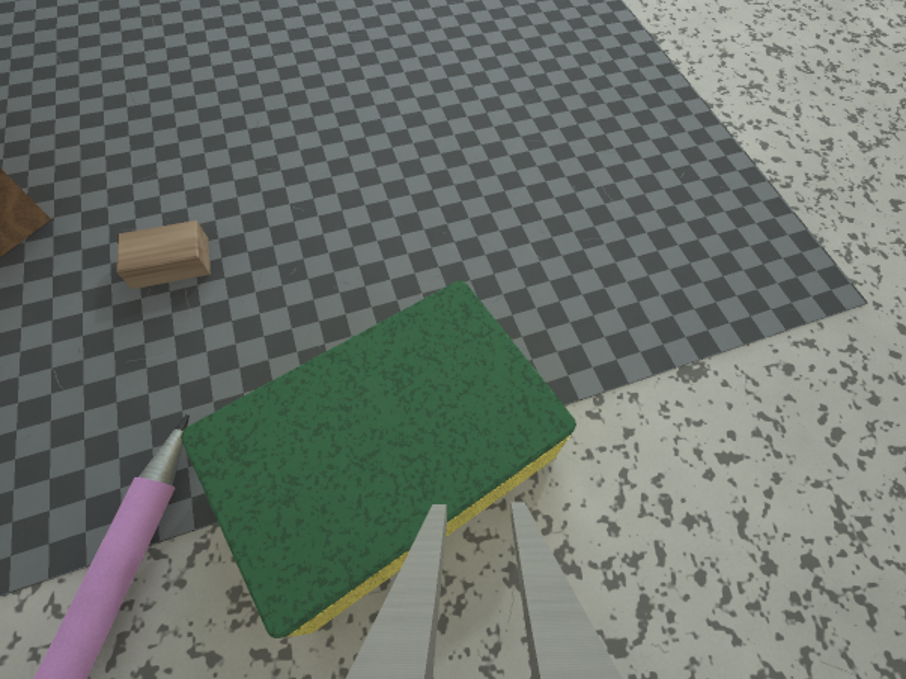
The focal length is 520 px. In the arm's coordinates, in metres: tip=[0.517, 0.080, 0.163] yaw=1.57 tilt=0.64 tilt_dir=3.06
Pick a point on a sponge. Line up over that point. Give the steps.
Sponge: pixel (372, 453)
Where the gripper would land, going straight down: (469, 542)
Offset right in the image ≈ -0.031 m
Offset up in the image ≈ 0.023 m
Image right, in the arm's axes = (cos(yaw), sin(yaw)) = (cos(1.57), sin(1.57)) = (0.001, 1.000)
Image up, in the arm's axes = (-sin(yaw), cos(yaw)) = (-1.000, 0.001)
Move = offset right × image right + offset up × image up = -0.031 × (0.001, 1.000) + 0.023 × (-1.000, 0.001) = (-0.023, -0.031) m
Goal = tip + move = (0.517, 0.080) + (-0.023, -0.031) = (0.494, 0.049) m
Length of the move = √((-0.023)² + (-0.031)²) = 0.039 m
Lined up already (within 0.02 m)? 0.039 ≥ 0.02, so no
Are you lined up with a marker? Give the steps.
Marker: pixel (110, 574)
Where the gripper would land, going straight down: (469, 542)
Offset right in the image ≈ -0.116 m
Offset up in the image ≈ -0.008 m
Image right, in the arm's axes = (cos(yaw), sin(yaw)) = (cos(1.57), sin(1.57)) = (0.001, 1.000)
Image up, in the arm's axes = (-sin(yaw), cos(yaw)) = (-1.000, 0.001)
Move = offset right × image right + offset up × image up = -0.116 × (0.001, 1.000) + (-0.008) × (-1.000, 0.001) = (0.008, -0.116) m
Goal = tip + move = (0.517, 0.080) + (0.008, -0.116) = (0.525, -0.036) m
Length of the move = √(0.008² + (-0.116)²) = 0.116 m
Lined up (within 0.02 m)? 0.116 ≥ 0.02, so no
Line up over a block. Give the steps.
Block: pixel (163, 255)
Where the gripper would land, going straight down: (469, 542)
Offset right in the image ≈ -0.130 m
Offset up in the image ≈ 0.117 m
Image right, in the arm's axes = (cos(yaw), sin(yaw)) = (cos(1.57), sin(1.57)) = (0.001, 1.000)
Image up, in the arm's axes = (-sin(yaw), cos(yaw)) = (-1.000, 0.001)
Move = offset right × image right + offset up × image up = -0.130 × (0.001, 1.000) + 0.117 × (-1.000, 0.001) = (-0.117, -0.130) m
Goal = tip + move = (0.517, 0.080) + (-0.117, -0.130) = (0.400, -0.050) m
Length of the move = √((-0.117)² + (-0.130)²) = 0.175 m
Lined up already (within 0.02 m)? 0.175 ≥ 0.02, so no
